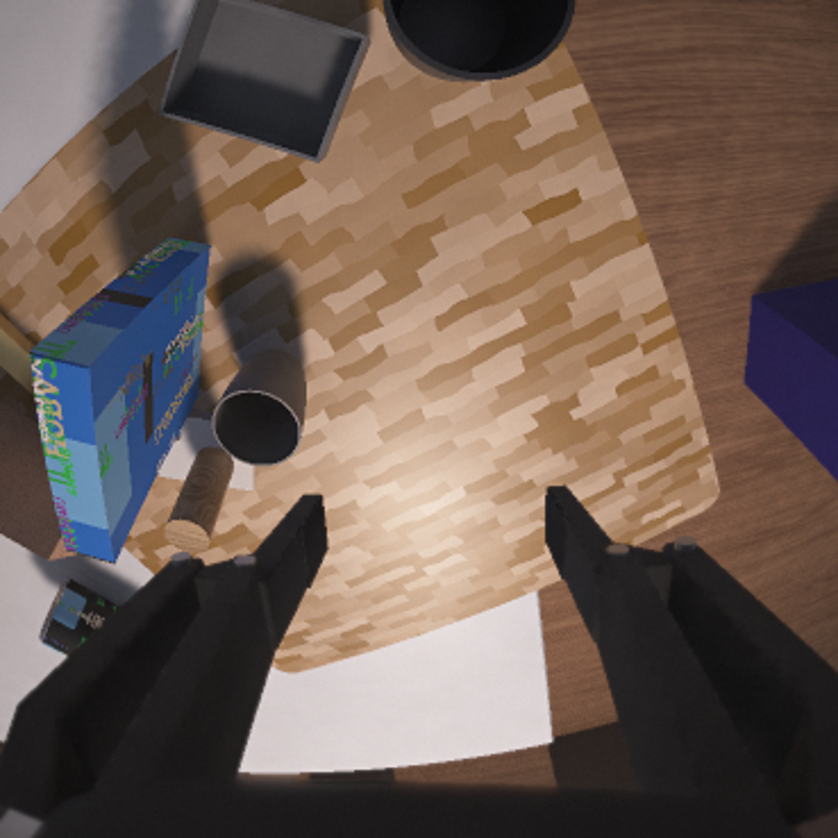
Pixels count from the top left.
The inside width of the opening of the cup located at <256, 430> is 44 millimeters.
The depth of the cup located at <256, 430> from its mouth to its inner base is 50 millimeters.
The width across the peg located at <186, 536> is 26 millimeters.
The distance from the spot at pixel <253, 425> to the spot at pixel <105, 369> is 136 millimeters.
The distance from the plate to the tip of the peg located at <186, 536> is 65 millimeters.
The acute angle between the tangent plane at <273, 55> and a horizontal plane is 0°.
